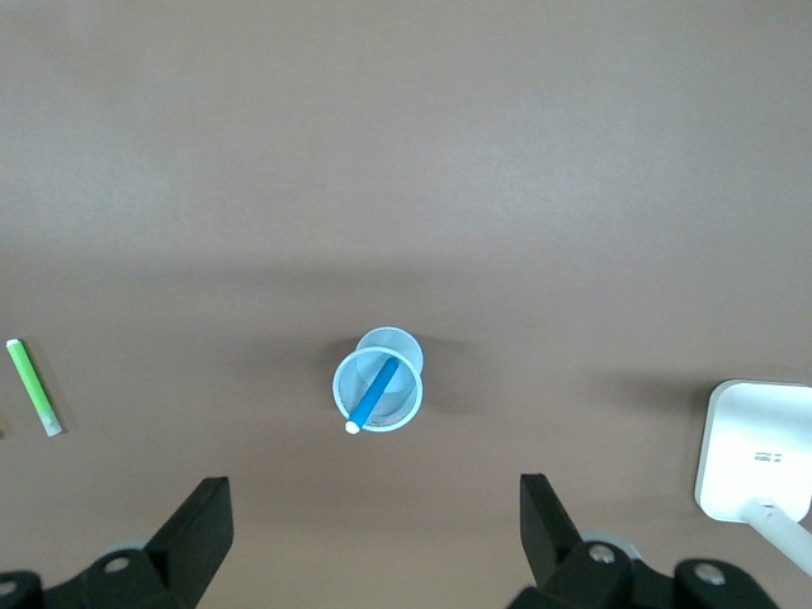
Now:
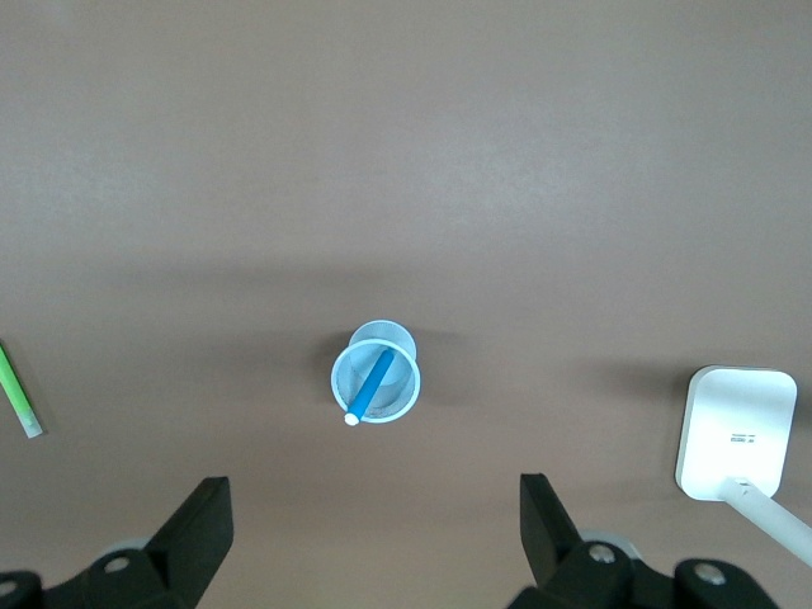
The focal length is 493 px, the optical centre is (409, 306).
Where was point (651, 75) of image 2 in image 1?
[668, 75]
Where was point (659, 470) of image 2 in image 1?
[677, 487]
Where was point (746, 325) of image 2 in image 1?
[772, 337]
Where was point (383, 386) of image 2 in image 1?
[387, 394]
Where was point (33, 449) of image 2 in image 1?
[52, 447]
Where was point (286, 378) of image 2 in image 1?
[293, 383]
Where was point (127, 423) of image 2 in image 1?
[140, 424]
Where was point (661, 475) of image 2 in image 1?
[679, 492]
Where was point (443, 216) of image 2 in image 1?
[450, 222]
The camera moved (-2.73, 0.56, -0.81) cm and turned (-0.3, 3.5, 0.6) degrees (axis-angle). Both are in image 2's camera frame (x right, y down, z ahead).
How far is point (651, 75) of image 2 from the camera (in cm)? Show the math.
Same point in image 1: (668, 75)
Lens distortion: small
With the camera's turn undone = (668, 75) rotated by (0.3, -3.5, -0.6) degrees = (629, 76)
Disparity in x = 629 - 651 = -22 px
Pixels from centre = 629 - 409 = 220 px
Depth = (focal length * move right - pixels from centre * move ahead) / disparity = (493 * (-2.73) - 220 * (-0.81)) / (-22) = (-1345.89 - (-178.2)) / (-22) = -1167.69 / (-22) = 53.1 cm
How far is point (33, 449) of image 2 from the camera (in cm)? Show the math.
Same point in image 1: (52, 447)
Lens distortion: small
With the camera's turn undone = (52, 447) rotated by (0.3, -3.5, -0.6) degrees = (6, 455)
Disparity in x = 6 - 33 = -27 px
Pixels from centre = 6 - 409 = -403 px
Depth = (focal length * move right - pixels from centre * move ahead) / disparity = (493 * (-2.73) - (-403) * (-0.81)) / (-27) = (-1345.89 - 326.43) / (-27) = -1672.32 / (-27) = 61.9 cm
